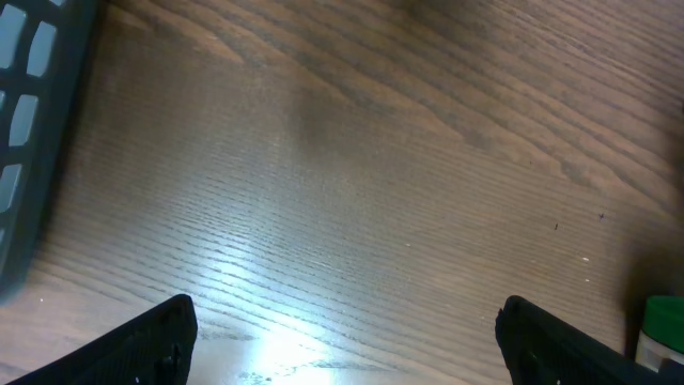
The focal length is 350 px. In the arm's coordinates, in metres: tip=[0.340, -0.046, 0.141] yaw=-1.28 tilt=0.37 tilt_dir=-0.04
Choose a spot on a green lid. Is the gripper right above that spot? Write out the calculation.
Green lid: pixel (664, 317)
Going straight down, the gripper lands at: (316, 218)
Error right in the image ≈ 0.254 m
Error up in the image ≈ -0.072 m
Image right, in the arm's axes = (cos(yaw), sin(yaw)) = (cos(-1.28), sin(-1.28)) = (0.287, -0.958)
Image up, in the arm's axes = (-sin(yaw), cos(yaw)) = (0.958, 0.287)
Move = error right × image right + error up × image up = 0.254 × (0.287, -0.958) + (-0.072) × (0.958, 0.287) = (0.004, -0.264) m
Goal = tip + move = (0.340, -0.046) + (0.004, -0.264) = (0.344, -0.310) m
Length of the move = √(0.004² + (-0.264)²) = 0.264 m
Lined up (within 0.02 m)? 0.264 ≥ 0.02, so no
